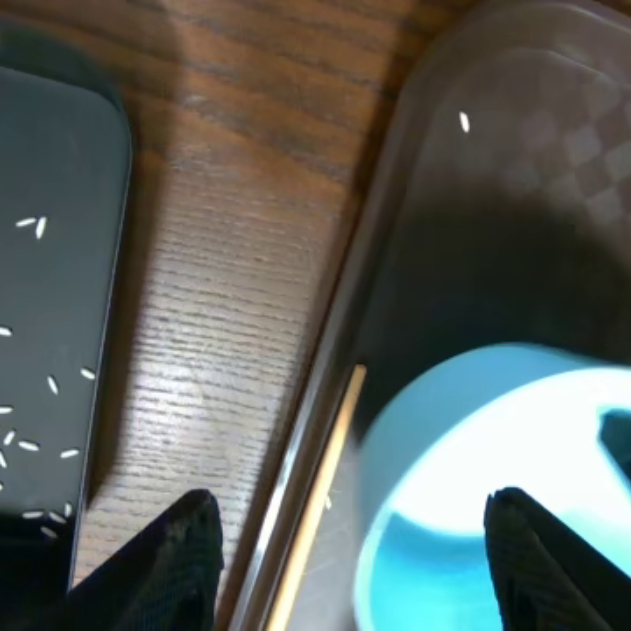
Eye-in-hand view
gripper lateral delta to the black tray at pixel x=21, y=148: Left by 10.3 cm.
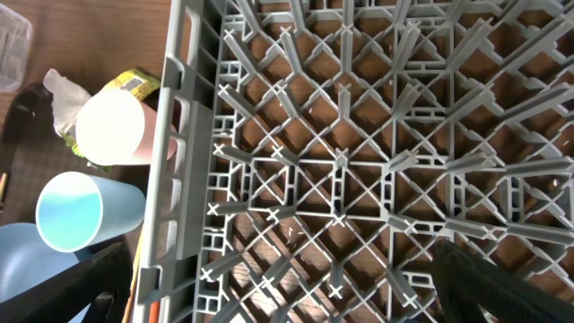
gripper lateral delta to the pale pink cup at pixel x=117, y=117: Left by 16.6 cm.
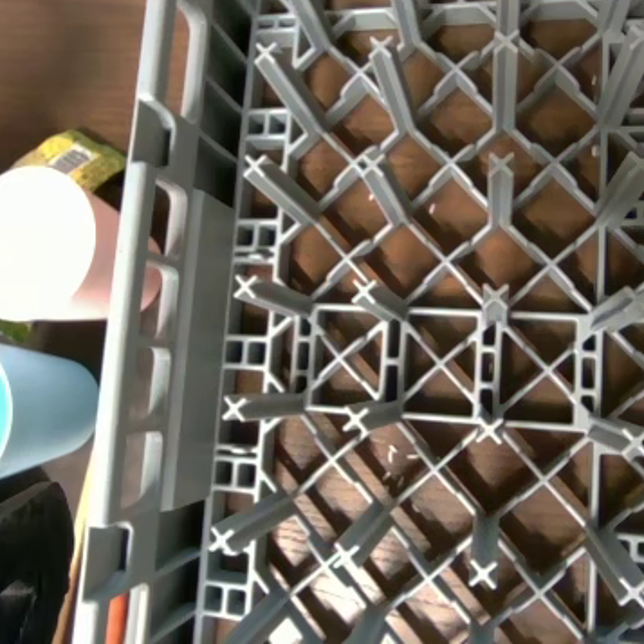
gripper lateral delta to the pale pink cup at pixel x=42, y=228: Left by 16.5 cm.
